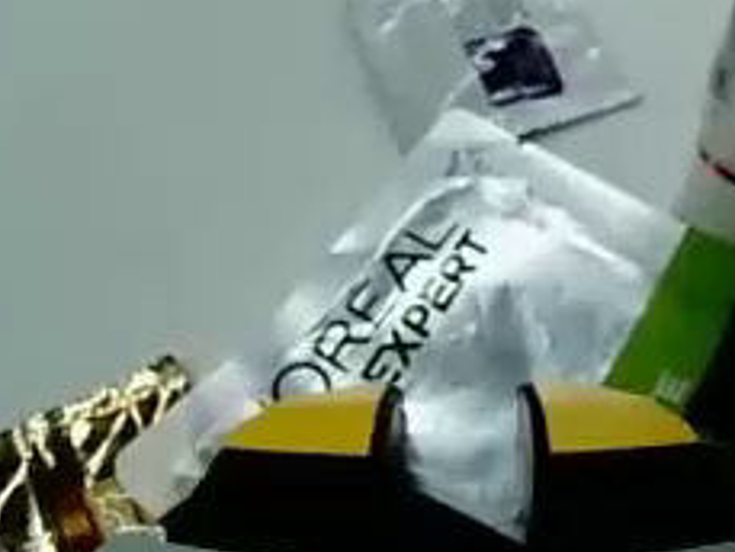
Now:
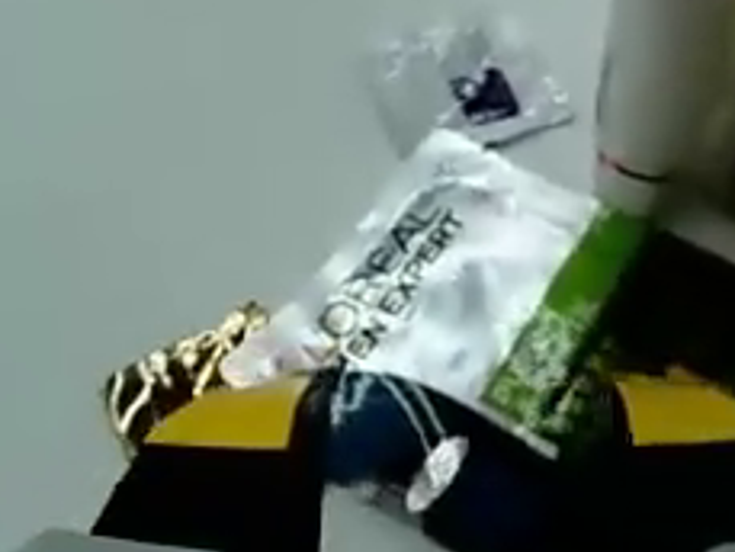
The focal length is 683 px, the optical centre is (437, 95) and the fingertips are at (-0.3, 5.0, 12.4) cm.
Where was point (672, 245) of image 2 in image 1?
out of view
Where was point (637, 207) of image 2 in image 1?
out of view
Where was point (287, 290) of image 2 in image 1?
[229, 340]
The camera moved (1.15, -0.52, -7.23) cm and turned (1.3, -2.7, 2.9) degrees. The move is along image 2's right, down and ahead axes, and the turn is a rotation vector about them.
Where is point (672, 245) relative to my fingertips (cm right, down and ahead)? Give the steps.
Match in image 1: out of view, so can't triangulate
Depth by eye ≈ 20.0 cm
Right of the camera ≈ 7.3 cm
Down from the camera ≈ 4.7 cm
From the fingertips = (right, down, depth) − fingertips = (7.3, 4.7, 20.0) − (-0.3, 5.0, 12.4) = (7.6, -0.3, 7.6) cm
Between the fingers? no
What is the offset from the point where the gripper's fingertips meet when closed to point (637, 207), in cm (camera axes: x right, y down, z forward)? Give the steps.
Match in image 1: out of view, so can't triangulate
Depth by eye ≈ 20.1 cm
Right of the camera ≈ 6.1 cm
Down from the camera ≈ 3.4 cm
From the fingertips = (right, down, depth) − fingertips = (6.1, 3.4, 20.1) − (-0.3, 5.0, 12.4) = (6.4, -1.6, 7.7) cm
Between the fingers? no
